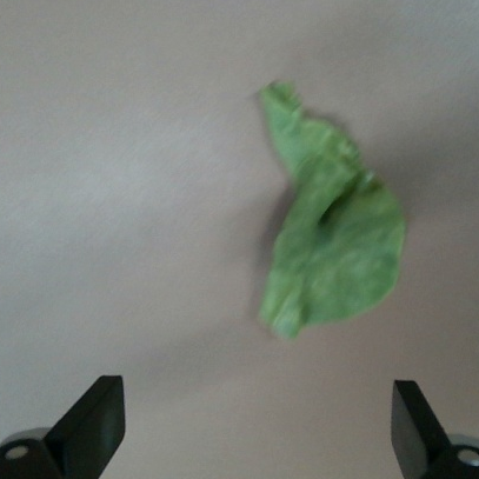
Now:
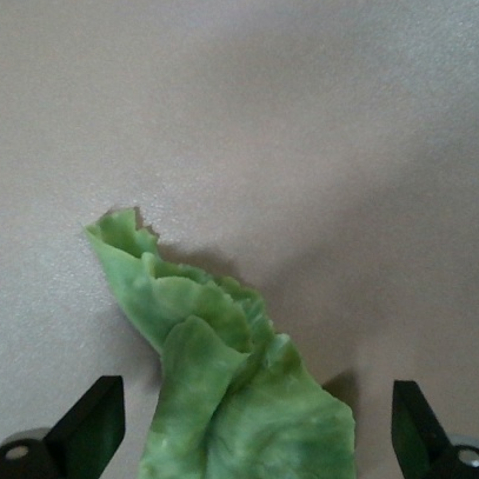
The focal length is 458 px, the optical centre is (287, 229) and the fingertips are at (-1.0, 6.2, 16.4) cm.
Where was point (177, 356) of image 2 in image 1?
[310, 172]
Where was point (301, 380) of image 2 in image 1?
[382, 195]
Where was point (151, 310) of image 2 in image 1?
[294, 144]
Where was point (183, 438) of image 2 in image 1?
[307, 220]
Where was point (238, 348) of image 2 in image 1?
[348, 171]
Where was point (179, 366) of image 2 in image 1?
[311, 178]
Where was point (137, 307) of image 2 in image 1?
[285, 142]
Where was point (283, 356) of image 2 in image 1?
[370, 184]
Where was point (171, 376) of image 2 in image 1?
[305, 183]
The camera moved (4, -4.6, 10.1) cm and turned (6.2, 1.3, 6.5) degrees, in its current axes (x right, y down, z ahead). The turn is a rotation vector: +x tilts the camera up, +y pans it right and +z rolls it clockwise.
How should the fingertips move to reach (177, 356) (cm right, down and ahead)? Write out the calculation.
Match in image 1: (310, 172)
Lens distortion: small
With the camera's turn undone = (310, 172) rotated by (-6.2, -1.3, -6.5) degrees = (296, 220)
Parallax in y = 220 - 356 = -136 px
Pixels from centre = 220 - 229 = -9 px
Depth = (focal length * move down - pixels from centre * move ahead) / parallax = (458 * (-4.6) - (-9) * 10.1) / (-136) = (-2106.8 - (-90.9)) / (-136) = -2015.9 / (-136) = 14.8 cm
Right of the camera = (x - centre x) * depth / focal length = (177 - 287) * 14.8 / 458 = -3.6 cm
Down from the camera = (y - centre y) * depth / focal length = (356 - 229) * 14.8 / 458 = 4.1 cm
Offset = (right, down, depth) - fingertips = (-3.6, 4.1, 14.8) - (-1.0, 6.2, 16.4) = (-2.6, -2.1, -1.6) cm
Between the fingers? no
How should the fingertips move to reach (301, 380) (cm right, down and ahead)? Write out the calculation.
Match in image 1: (382, 195)
Lens distortion: small
With the camera's turn undone = (382, 195) rotated by (-6.2, -1.3, -6.5) degrees = (369, 235)
Parallax in y = 235 - 380 = -145 px
Pixels from centre = 235 - 229 = 6 px
Depth = (focal length * move down - pixels from centre * move ahead) / parallax = (458 * (-4.6) - 6 * 10.1) / (-145) = (-2106.8 - 60.6) / (-145) = -2167.4 / (-145) = 14.9 cm
Right of the camera = (x - centre x) * depth / focal length = (301 - 287) * 14.9 / 458 = 0.5 cm
Down from the camera = (y - centre y) * depth / focal length = (380 - 229) * 14.9 / 458 = 4.9 cm
Offset = (right, down, depth) - fingertips = (0.5, 4.9, 14.9) - (-1.0, 6.2, 16.4) = (1.5, -1.3, -1.5) cm
Between the fingers? maybe
